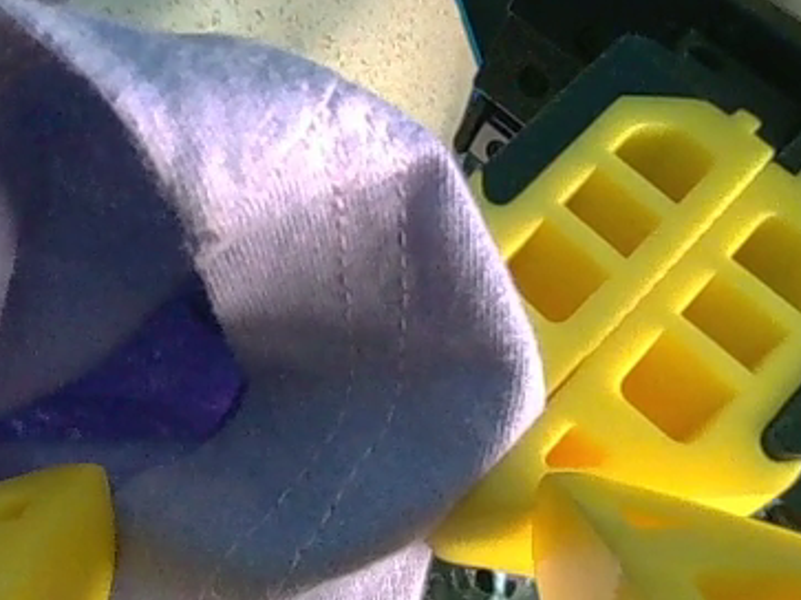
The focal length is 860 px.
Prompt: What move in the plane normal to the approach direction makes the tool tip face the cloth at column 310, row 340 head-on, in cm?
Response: Left: 0.2 cm, then up: 2.0 cm.

